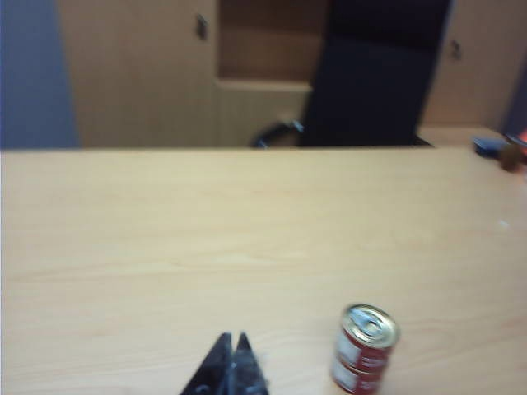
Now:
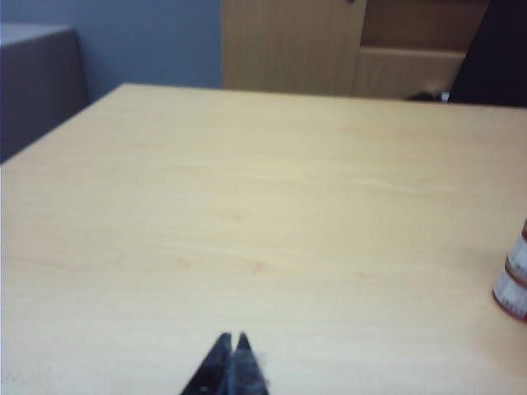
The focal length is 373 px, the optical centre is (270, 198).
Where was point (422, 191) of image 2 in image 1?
[276, 261]
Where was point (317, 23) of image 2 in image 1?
[171, 61]
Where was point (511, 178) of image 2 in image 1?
[345, 233]
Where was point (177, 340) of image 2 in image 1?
out of view
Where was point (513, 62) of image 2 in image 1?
[346, 98]
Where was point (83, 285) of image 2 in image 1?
out of view
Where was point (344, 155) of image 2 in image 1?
[206, 227]
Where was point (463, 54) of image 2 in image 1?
[308, 87]
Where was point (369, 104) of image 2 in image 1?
[227, 158]
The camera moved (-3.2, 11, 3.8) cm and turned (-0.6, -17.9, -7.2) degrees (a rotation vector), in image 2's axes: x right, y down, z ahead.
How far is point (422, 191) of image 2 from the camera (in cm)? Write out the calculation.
Match in image 1: (276, 261)
Lens distortion: small
Corrected for the turn = (276, 261) rotated by (0.6, 17.9, 7.2) degrees = (388, 268)
Disparity in y = 268 - 191 = 77 px
Pixels from centre = 268 - 198 = 70 px
Depth = (focal length · move down - pixels from centre · move ahead) / disparity = (373 · 11 - 70 · 3.8) / 77 = (4103 - 266) / 77 = 3837 / 77 = 49.8 cm
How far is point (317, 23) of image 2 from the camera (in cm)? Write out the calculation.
Match in image 1: (171, 61)
Lens distortion: small
Corrected for the turn = (171, 61) rotated by (0.6, 17.9, 7.2) degrees = (307, 56)
Disparity in y = 56 - 23 = 33 px
Pixels from centre = 56 - 198 = -142 px
Depth = (focal length · move down - pixels from centre · move ahead) / disparity = (373 · 11 - (-142) · 3.8) / 33 = (4103 - (-539.6)) / 33 = 4642.6 / 33 = 140.7 cm
